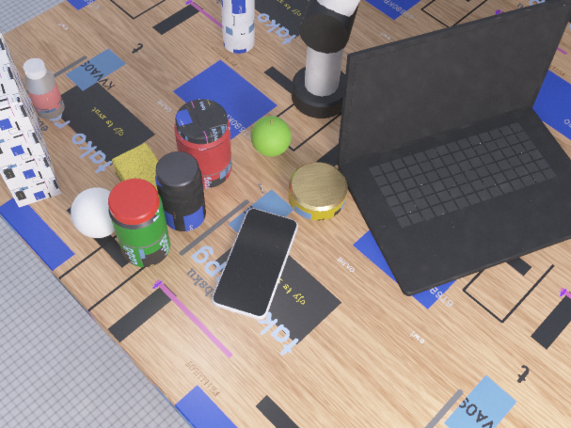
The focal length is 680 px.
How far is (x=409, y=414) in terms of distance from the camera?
842 millimetres

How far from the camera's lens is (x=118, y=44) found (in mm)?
1154

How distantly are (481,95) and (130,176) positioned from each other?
0.533m

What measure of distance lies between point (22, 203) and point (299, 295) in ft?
1.375

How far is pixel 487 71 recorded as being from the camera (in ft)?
3.229

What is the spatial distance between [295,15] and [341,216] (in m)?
0.423

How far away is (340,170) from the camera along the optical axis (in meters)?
1.023

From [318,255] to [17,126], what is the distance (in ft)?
1.411

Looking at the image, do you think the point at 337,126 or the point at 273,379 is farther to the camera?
the point at 337,126

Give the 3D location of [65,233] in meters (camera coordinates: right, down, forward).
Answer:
(-0.310, 0.028, 0.957)

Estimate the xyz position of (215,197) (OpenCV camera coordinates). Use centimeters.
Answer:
(-10.2, -2.5, 100.0)

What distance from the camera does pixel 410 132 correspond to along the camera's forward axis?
3.366 feet

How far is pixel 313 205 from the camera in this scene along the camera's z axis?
3.141 ft

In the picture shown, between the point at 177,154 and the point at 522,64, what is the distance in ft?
1.713

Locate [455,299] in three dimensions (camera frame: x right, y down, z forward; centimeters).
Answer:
(23.2, 11.7, 92.8)

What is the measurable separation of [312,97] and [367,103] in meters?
0.149

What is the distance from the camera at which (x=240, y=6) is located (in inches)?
41.82

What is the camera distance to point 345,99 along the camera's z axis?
2.996ft

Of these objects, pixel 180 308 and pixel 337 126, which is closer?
pixel 180 308

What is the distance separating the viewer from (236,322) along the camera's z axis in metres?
0.898
